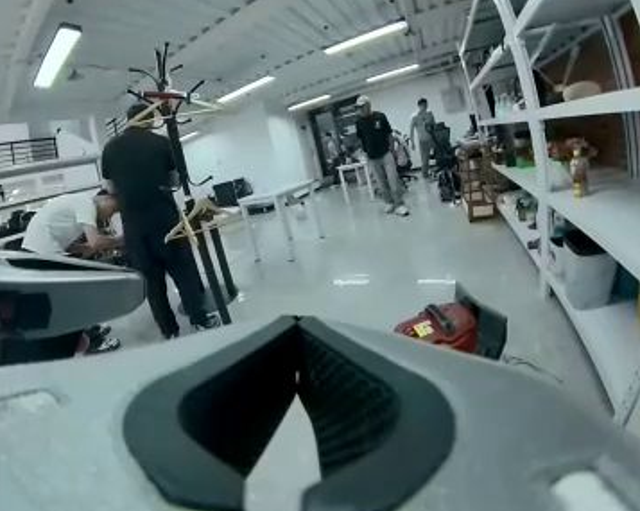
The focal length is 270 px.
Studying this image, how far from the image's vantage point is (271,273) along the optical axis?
2.724m

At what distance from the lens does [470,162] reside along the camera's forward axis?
2661 millimetres

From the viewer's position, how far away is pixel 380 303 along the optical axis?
1.816m

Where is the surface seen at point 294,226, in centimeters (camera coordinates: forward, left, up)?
(433.9, 40.2, 45.2)

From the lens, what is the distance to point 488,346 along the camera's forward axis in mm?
878

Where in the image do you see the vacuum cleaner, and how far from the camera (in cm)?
(449, 327), 80.3 cm

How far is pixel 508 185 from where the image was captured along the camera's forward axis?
98.42 inches

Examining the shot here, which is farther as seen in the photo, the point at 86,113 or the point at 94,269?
the point at 86,113

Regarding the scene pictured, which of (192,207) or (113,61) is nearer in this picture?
(192,207)

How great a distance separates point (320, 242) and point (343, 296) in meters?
1.369

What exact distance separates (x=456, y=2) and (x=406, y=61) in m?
1.610

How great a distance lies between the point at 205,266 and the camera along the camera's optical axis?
4.165 feet

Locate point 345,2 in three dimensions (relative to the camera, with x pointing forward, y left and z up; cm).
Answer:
(237.0, -37.2, 302.6)

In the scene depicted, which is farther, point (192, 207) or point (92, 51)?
point (92, 51)

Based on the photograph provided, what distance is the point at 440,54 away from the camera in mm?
4061

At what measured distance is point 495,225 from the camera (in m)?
2.439

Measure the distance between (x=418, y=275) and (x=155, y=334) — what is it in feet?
6.714

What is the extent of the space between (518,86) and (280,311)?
6.773 feet
